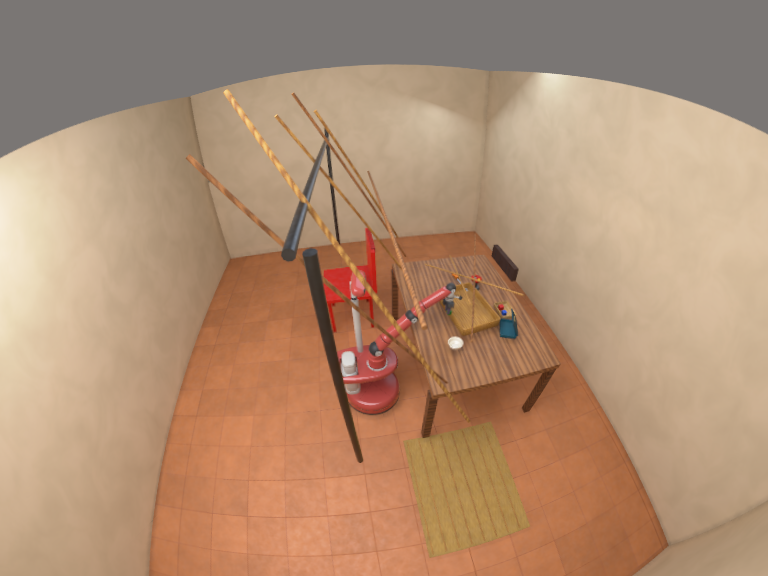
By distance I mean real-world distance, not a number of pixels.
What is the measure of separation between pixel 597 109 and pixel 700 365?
2.206 m

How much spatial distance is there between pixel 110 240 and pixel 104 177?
0.542m

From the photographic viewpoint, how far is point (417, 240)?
15.805 feet

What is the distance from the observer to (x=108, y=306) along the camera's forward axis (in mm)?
1705

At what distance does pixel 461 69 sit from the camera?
3361 mm

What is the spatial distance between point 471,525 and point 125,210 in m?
3.826

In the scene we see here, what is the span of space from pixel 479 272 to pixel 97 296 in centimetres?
335.9

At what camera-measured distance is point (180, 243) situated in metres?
3.009

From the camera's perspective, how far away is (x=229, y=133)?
342.9 centimetres

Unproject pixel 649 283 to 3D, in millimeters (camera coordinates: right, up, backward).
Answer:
(2056, 35, -1713)

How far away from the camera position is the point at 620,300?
2055 millimetres

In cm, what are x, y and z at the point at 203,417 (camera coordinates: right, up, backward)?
(-173.7, -124.7, -237.4)

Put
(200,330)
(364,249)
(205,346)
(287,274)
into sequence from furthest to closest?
(364,249)
(287,274)
(200,330)
(205,346)

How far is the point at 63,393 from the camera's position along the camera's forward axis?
3.505ft

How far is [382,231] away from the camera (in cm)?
480.7

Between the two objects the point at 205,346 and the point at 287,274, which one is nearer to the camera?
the point at 205,346

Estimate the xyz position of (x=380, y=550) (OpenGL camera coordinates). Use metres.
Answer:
(-0.024, -1.829, -1.554)

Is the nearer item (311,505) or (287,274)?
(311,505)

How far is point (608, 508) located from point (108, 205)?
4819mm

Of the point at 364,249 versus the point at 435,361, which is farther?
the point at 364,249

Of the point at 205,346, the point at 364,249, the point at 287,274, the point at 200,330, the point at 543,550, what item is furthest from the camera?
the point at 364,249

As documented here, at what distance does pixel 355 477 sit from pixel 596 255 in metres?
2.822

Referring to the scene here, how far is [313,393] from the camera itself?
8.716 ft
